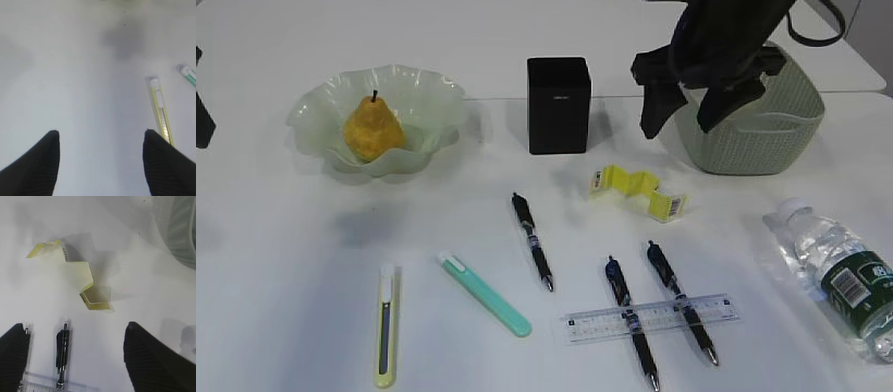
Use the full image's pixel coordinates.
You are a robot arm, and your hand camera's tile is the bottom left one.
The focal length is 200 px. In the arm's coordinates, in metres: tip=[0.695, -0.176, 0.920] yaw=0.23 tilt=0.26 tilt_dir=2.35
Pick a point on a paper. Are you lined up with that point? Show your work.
Paper: pixel (80, 274)
Spot straight below the gripper: (85, 286)
Offset right in the image ≈ -0.006 m
Offset up in the image ≈ 0.014 m
Image right, in the arm's axes = (cos(yaw), sin(yaw)) = (cos(0.23), sin(0.23)) = (0.974, 0.228)
Image up, in the arm's axes = (-sin(yaw), cos(yaw)) = (-0.228, 0.974)
Move = offset right × image right + offset up × image up = -0.006 × (0.974, 0.228) + 0.014 × (-0.228, 0.974) = (-0.009, 0.012) m
Goal = tip + move = (0.695, -0.176) + (-0.009, 0.012) = (0.686, -0.164) m
Length of the move = √((-0.009)² + 0.012²) = 0.015 m
Lined up (within 0.02 m)? 0.015 < 0.02, so yes
